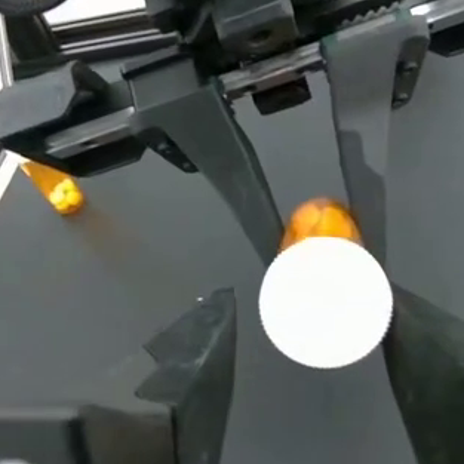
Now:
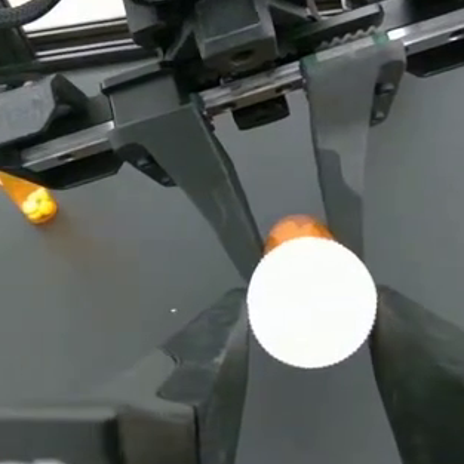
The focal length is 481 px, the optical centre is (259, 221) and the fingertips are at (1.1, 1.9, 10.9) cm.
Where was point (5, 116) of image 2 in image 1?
[28, 102]
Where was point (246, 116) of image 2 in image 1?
[268, 100]
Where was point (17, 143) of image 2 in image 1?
[40, 129]
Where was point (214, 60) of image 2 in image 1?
[232, 40]
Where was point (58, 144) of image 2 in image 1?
[81, 130]
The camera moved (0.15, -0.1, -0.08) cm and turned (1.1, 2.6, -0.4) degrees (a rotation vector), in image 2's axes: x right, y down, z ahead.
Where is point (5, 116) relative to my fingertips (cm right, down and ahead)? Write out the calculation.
In image 1: (28, 102)
Lens distortion: small
With the camera's turn undone = (28, 102) rotated by (-1.1, -2.6, 0.4) degrees = (3, 107)
Shift in y = 107 − 116 = -9 px, too small to triangulate
Depth by eye ≈ 14.4 cm
Right of the camera = (x − centre x) × depth ÷ focal length = (5 − 259) × 14.4 ÷ 481 = -7.6 cm
Down from the camera = (y − centre y) × depth ÷ focal length = (116 − 221) × 14.4 ÷ 481 = -3.1 cm
Offset = (right, down, depth) − fingertips = (-7.6, -3.1, 14.4) − (1.1, 1.9, 10.9) = (-8.7, -5.0, 3.5) cm
Between the fingers? no
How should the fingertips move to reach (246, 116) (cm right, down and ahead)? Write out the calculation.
In image 1: (268, 100)
Lens distortion: small
With the camera's turn undone = (268, 100) rotated by (-1.1, -2.6, 0.4) degrees = (247, 110)
Shift in y = 110 − 116 = -6 px, too small to triangulate
Depth by eye ≈ 18.4 cm
Right of the camera = (x − centre x) × depth ÷ focal length = (246 − 259) × 18.4 ÷ 481 = -0.5 cm
Down from the camera = (y − centre y) × depth ÷ focal length = (116 − 221) × 18.4 ÷ 481 = -4.0 cm
Offset = (right, down, depth) − fingertips = (-0.5, -4.0, 18.4) − (1.1, 1.9, 10.9) = (-1.6, -5.9, 7.5) cm
Between the fingers? no
